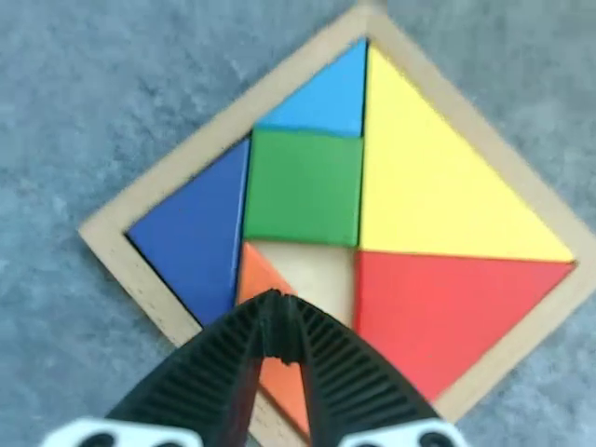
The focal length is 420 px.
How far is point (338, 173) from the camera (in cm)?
13.2
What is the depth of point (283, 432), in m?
0.13
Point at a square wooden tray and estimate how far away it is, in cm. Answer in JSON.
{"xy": [141, 265], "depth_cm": 12.7}
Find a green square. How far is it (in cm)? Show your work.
Location: (302, 186)
Edges: (248, 182), (360, 191)
Apparent span = sqrt((360 - 248)^2 + (191 - 182)^2) = 112 px
Real span ≈ 3.5 cm
Depth = focal length * real span / apparent span = 420 * 3.5 / 112 = 13.1 cm
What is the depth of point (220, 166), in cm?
13.1
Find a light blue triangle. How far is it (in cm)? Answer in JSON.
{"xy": [321, 99], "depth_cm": 13.5}
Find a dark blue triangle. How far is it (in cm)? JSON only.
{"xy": [191, 238], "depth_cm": 12.8}
